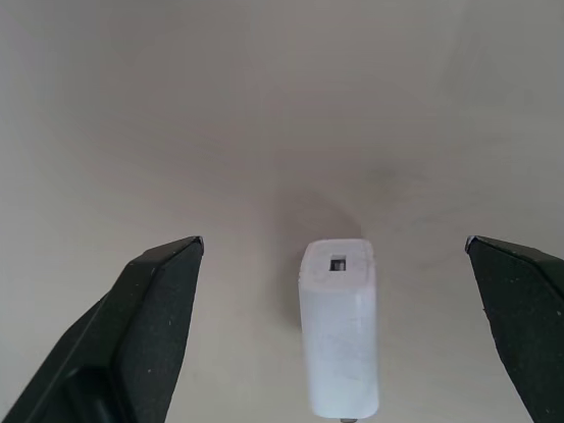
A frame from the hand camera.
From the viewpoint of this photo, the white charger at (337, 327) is 0.127 meters away.
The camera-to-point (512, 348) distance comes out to 0.081 meters.
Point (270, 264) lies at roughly 0.151 meters from the camera.
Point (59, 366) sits 0.060 meters from the camera.
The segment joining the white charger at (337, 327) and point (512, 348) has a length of 0.056 meters.
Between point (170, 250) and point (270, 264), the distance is 0.067 meters.
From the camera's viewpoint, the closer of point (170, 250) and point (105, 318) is point (105, 318).
